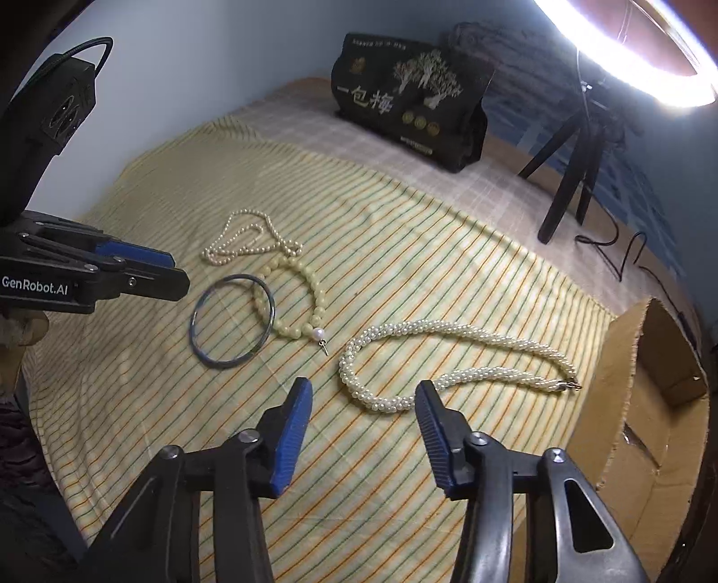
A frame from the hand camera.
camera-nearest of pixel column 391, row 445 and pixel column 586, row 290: pixel column 391, row 445
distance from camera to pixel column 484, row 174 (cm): 29
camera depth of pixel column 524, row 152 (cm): 35
